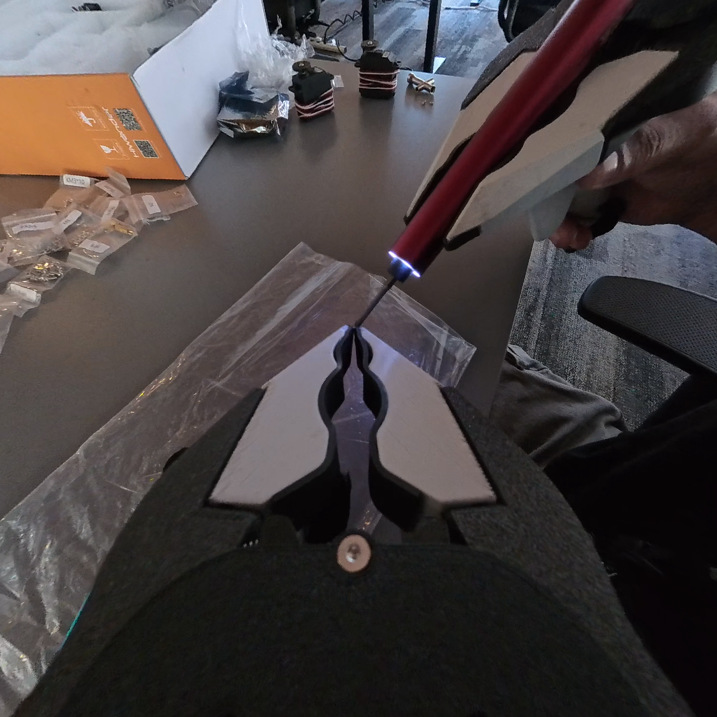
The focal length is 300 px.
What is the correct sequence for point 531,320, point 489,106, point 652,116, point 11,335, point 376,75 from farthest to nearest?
point 531,320, point 376,75, point 11,335, point 489,106, point 652,116

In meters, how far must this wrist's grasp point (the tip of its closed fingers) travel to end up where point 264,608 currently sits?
0.120

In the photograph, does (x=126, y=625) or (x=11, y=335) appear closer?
(x=126, y=625)

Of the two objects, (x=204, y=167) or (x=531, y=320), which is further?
(x=531, y=320)

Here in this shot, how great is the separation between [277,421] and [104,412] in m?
0.188

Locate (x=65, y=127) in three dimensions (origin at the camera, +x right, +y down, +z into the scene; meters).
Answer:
(-0.277, -0.219, 0.285)

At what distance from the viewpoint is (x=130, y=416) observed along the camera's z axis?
0.197m

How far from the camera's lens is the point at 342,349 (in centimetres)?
11.9

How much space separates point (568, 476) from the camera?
310 mm

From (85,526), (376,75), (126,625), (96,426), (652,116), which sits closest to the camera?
(126,625)

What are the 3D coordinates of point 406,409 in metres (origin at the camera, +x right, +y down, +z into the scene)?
(0.014, 0.015, 0.087)

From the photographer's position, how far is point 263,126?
0.338 meters

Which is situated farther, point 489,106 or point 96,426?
point 96,426

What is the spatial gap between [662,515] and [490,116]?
0.856 feet

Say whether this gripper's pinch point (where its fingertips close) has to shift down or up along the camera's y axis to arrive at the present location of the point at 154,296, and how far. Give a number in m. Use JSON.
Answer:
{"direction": "up", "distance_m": 0.036}

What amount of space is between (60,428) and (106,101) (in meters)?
0.277

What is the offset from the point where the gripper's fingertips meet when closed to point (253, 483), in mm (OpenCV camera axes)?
(-23, 42, -86)

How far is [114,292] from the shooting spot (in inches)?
9.84

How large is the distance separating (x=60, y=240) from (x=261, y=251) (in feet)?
0.636

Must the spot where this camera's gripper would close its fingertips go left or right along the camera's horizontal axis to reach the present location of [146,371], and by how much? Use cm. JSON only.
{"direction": "left", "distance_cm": 14.9}

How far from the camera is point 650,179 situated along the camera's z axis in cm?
17.1

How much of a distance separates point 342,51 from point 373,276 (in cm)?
203.8

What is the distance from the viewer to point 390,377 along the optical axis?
0.100 meters

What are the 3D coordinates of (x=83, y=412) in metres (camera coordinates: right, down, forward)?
(-0.182, 0.036, 0.199)

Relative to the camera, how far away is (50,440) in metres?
0.192

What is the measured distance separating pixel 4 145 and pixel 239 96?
0.245 metres

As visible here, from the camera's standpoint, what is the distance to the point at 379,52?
354 millimetres
